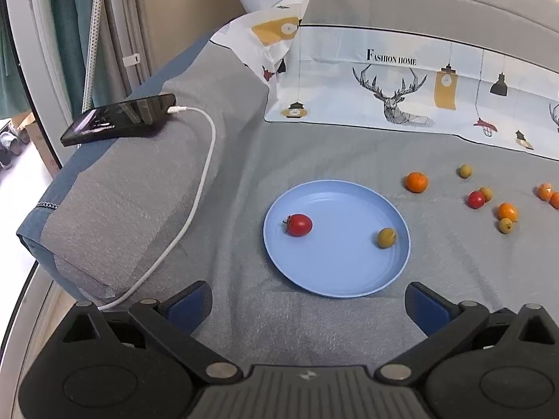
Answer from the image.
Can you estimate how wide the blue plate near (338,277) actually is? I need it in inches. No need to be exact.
around 8in
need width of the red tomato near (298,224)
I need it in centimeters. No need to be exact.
around 4cm
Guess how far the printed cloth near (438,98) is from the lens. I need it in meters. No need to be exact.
around 0.69m
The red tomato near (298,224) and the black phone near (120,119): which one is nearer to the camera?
the black phone
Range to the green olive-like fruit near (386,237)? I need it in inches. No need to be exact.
around 15in
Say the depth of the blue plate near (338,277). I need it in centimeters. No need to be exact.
around 37cm
